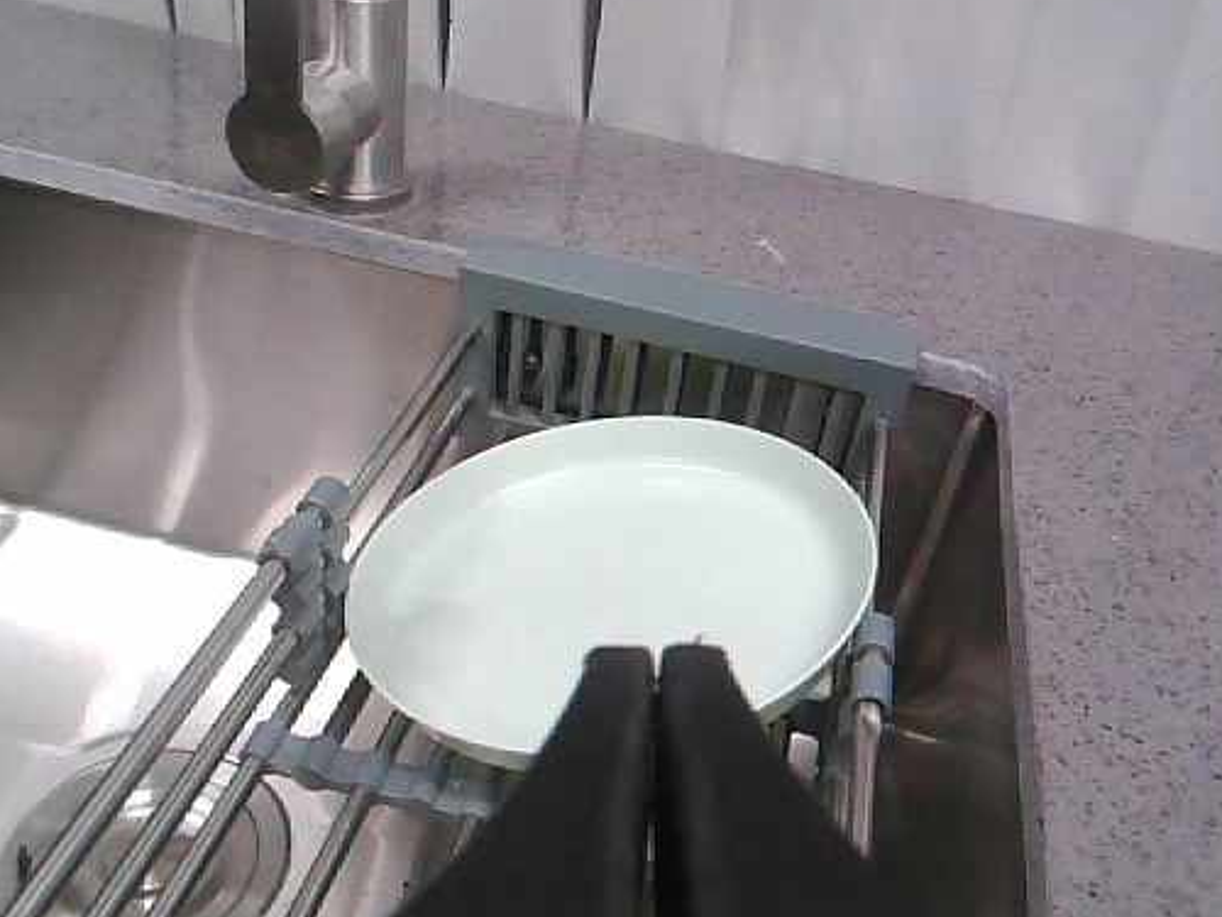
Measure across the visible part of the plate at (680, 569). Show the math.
True span ≈ 18.0 cm
Edges: (351, 632), (874, 533)
Span in pixels = √((874 − 351)² + (632 − 533)²) = 532 px
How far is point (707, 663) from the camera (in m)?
0.111
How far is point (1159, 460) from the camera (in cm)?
45.5
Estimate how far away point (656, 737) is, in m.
0.096
